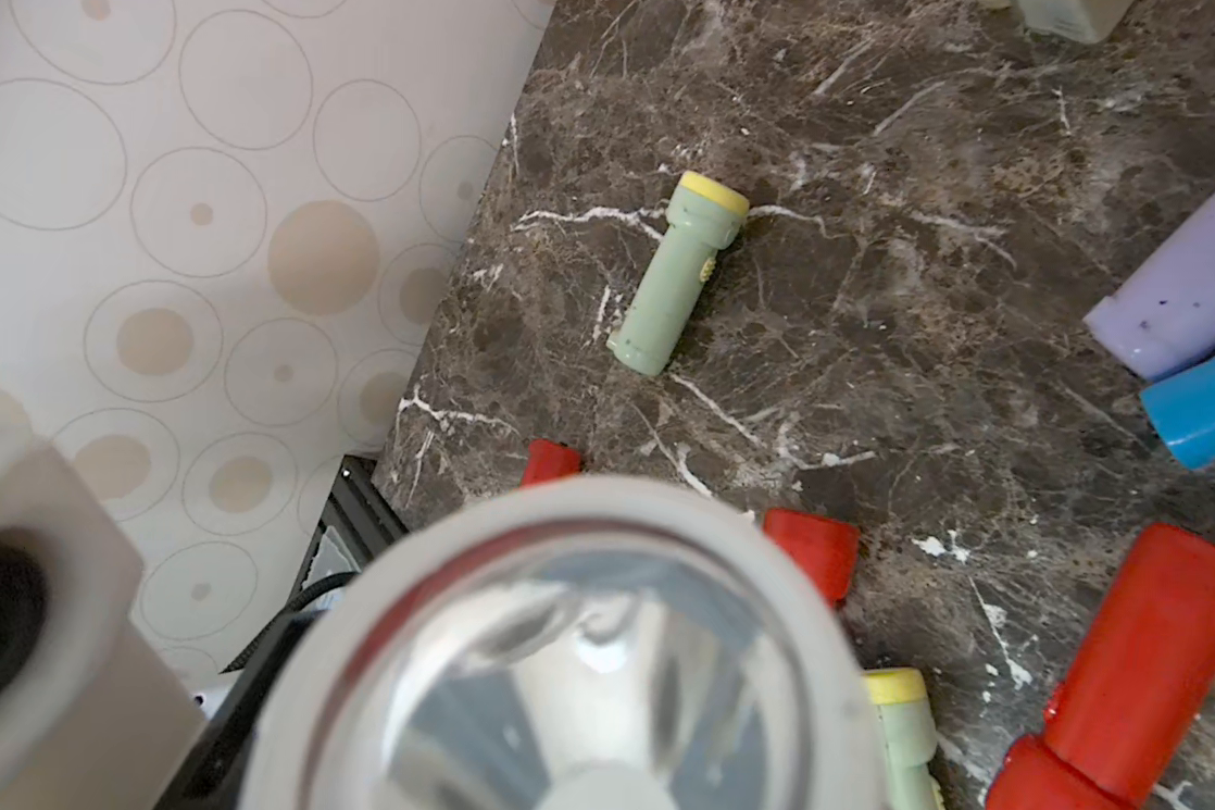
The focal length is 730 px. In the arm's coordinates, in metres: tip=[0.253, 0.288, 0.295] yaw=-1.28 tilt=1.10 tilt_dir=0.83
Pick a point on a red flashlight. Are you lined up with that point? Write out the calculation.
Red flashlight: at (1078, 776)
Where the gripper would land if lowered vertically: (1094, 713)
Error right in the image ≈ -0.009 m
Error up in the image ≈ -0.019 m
Image right, in the arm's axes = (cos(yaw), sin(yaw)) = (cos(-1.28), sin(-1.28)) = (0.287, -0.958)
Image up, in the arm's axes = (-sin(yaw), cos(yaw)) = (0.958, 0.287)
Move = error right · image right + error up · image up = -0.009 · (0.287, -0.958) + (-0.019) · (0.958, 0.287) = (-0.021, 0.003) m
Target = tip + move = (0.253, 0.288) + (-0.021, 0.003) = (0.232, 0.291) m
Distance to move = √((-0.021)² + 0.003²) = 0.021 m
Lined up (within 0.02 m)? 0.021 ≥ 0.02, so no
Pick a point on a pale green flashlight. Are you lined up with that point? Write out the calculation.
Pale green flashlight: at (709, 210)
Where the gripper would land if lowered vertically: (1094, 713)
Error right in the image ≈ -0.138 m
Error up in the image ≈ 0.250 m
Image right, in the arm's axes = (cos(yaw), sin(yaw)) = (cos(-1.28), sin(-1.28)) = (0.287, -0.958)
Image up, in the arm's axes = (-sin(yaw), cos(yaw)) = (0.958, 0.287)
Move = error right · image right + error up · image up = -0.138 · (0.287, -0.958) + 0.250 · (0.958, 0.287) = (0.200, 0.204) m
Target = tip + move = (0.253, 0.288) + (0.200, 0.204) = (0.453, 0.492) m
Distance to move = √(0.200² + 0.204²) = 0.286 m
Lined up (within 0.02 m)? 0.286 ≥ 0.02, so no
